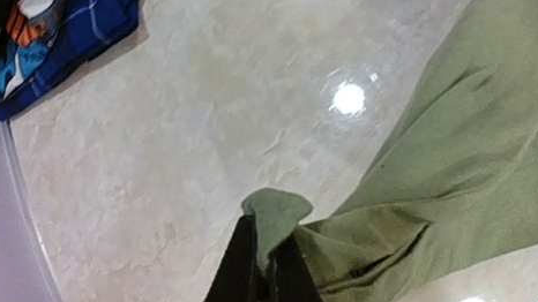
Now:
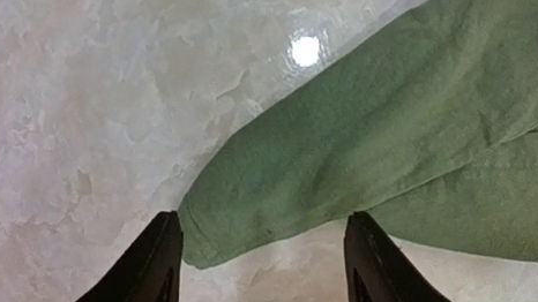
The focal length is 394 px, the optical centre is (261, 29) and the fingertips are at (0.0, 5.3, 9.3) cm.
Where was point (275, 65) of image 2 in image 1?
[303, 123]
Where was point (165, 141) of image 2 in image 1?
[229, 190]
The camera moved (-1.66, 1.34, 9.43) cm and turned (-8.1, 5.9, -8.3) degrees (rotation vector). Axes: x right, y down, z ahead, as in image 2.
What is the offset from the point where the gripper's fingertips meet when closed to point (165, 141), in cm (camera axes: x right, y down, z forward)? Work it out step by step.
In image 1: (229, 190)
Lens distortion: too large to triangulate
Depth ≈ 25.8 cm
Right of the camera ≈ -6.6 cm
Down from the camera ≈ 7.7 cm
Offset = (right, down, depth) − fingertips = (-6.6, 7.7, 25.8) − (0.0, 5.3, 9.3) = (-6.6, 2.4, 16.5) cm
Between the fingers? no
